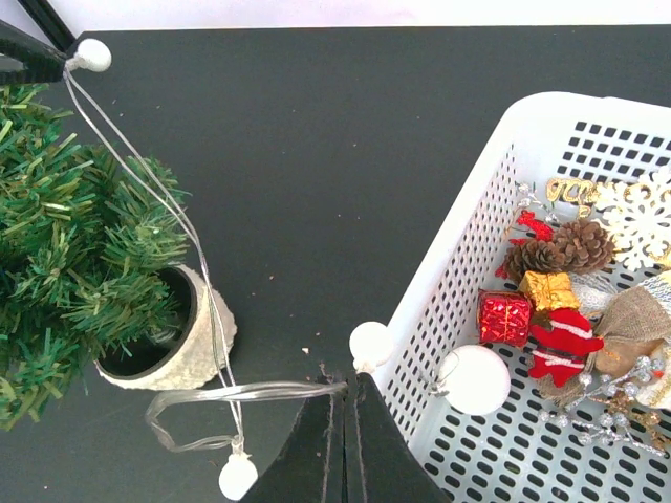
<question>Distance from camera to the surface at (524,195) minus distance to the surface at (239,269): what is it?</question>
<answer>Roughly -5.7 centimetres</answer>
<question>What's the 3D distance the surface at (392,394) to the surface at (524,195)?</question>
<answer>Roughly 22.0 centimetres</answer>
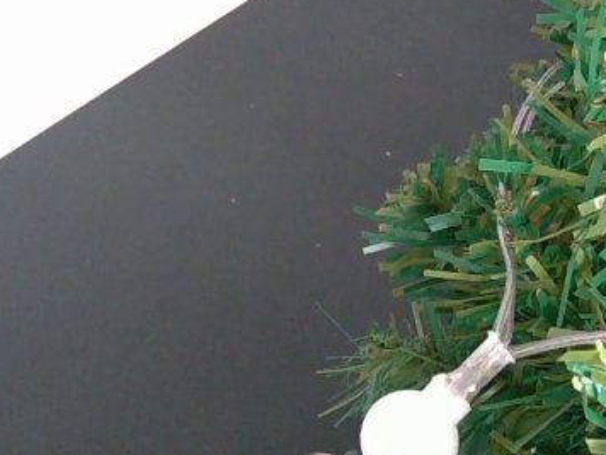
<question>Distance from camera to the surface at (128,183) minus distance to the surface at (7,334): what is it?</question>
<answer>Roughly 6.7 centimetres</answer>
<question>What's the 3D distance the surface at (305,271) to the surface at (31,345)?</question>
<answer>Roughly 17.0 centimetres</answer>
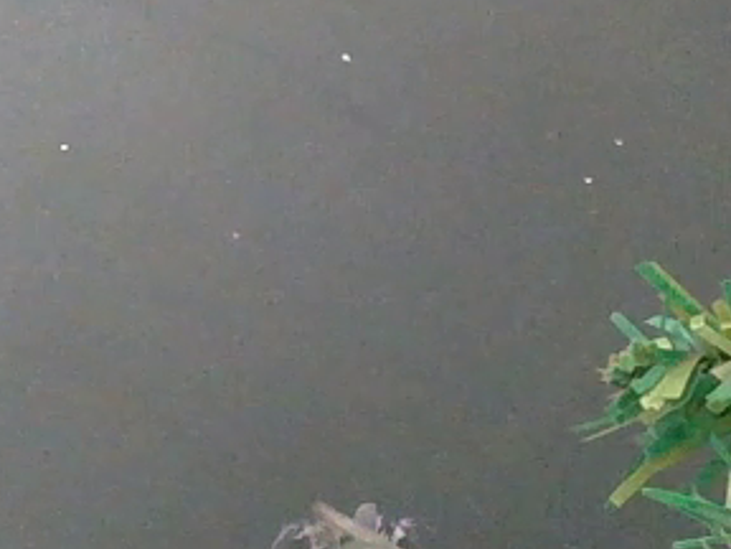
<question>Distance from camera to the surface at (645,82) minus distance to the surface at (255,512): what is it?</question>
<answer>Roughly 8.0 centimetres</answer>
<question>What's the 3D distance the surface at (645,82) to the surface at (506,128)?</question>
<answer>Roughly 5.7 centimetres</answer>
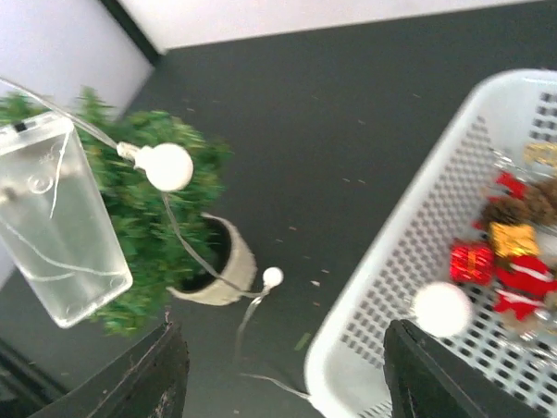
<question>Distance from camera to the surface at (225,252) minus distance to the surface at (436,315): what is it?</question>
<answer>Roughly 13.1 centimetres</answer>
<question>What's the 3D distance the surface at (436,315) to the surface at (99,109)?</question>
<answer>Roughly 32.0 centimetres</answer>
